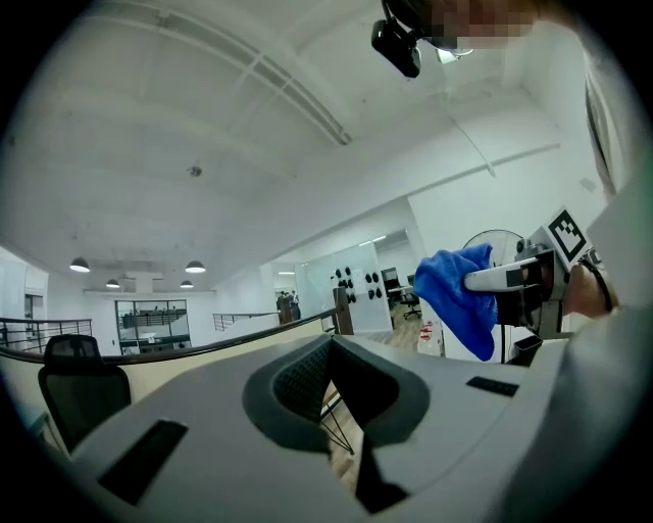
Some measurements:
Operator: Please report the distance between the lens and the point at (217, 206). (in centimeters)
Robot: 297.9 cm
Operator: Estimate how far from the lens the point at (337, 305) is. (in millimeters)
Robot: 2148 mm
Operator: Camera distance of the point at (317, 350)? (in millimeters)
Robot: 85 mm
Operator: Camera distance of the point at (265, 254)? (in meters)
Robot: 3.135 m
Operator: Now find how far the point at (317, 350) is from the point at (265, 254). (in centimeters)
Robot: 333.8 cm
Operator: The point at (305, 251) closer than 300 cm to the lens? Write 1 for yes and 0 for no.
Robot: 0
